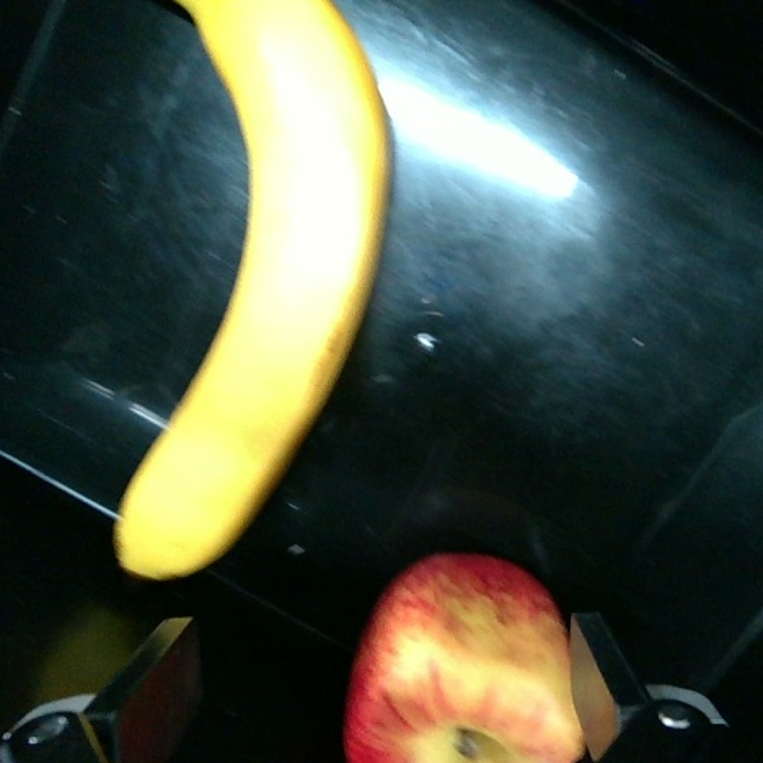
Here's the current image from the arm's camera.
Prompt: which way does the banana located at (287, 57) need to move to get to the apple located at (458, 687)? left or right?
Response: right

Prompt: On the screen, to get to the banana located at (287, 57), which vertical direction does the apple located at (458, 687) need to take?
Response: up

